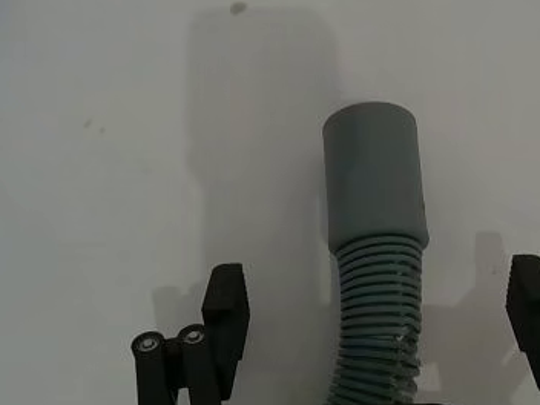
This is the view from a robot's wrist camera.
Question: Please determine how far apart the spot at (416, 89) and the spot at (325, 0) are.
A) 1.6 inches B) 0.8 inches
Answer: A)

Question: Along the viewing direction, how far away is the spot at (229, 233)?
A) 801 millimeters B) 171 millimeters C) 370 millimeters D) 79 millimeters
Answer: B)

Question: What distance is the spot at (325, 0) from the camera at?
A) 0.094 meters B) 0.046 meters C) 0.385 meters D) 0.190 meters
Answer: D)

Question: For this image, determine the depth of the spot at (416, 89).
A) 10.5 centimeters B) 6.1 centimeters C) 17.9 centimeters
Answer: C)

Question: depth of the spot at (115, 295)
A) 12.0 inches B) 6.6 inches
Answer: B)

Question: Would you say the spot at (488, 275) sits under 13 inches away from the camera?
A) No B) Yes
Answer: B)

